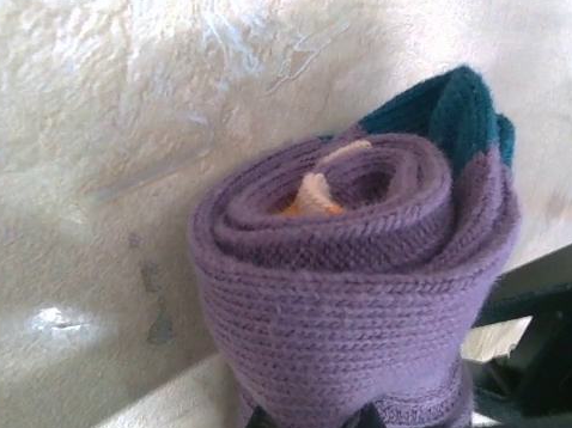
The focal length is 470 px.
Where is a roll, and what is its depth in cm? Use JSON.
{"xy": [358, 304], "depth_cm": 6.6}
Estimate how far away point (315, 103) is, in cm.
10.6
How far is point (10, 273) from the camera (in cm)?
7.3
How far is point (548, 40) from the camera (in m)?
0.176
